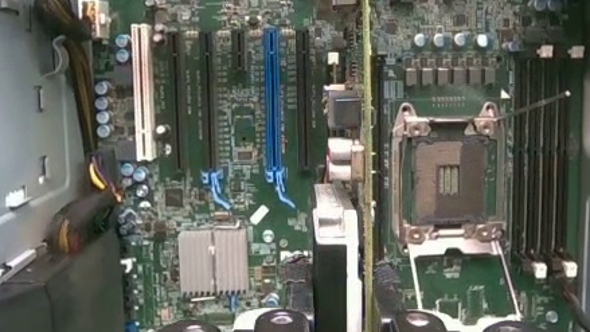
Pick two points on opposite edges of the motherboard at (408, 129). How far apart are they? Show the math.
Real size ≈ 31.7 cm
Endpoints: (96, 131), (578, 128)
Apparent size = √((578 − 96)² + (131 − 128)²) = 482 px
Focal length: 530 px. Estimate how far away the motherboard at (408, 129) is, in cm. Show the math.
Depth = focal length × real size ÷ apparent size = 530 × 31.7 ÷ 482 = 34.9 cm
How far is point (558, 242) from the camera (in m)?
0.357
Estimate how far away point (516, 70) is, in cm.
34.9
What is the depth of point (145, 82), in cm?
33.2
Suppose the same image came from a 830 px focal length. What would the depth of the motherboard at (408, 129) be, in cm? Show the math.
Depth = focal length × real size ÷ apparent size = 830 × 31.7 ÷ 482 = 54.6 cm
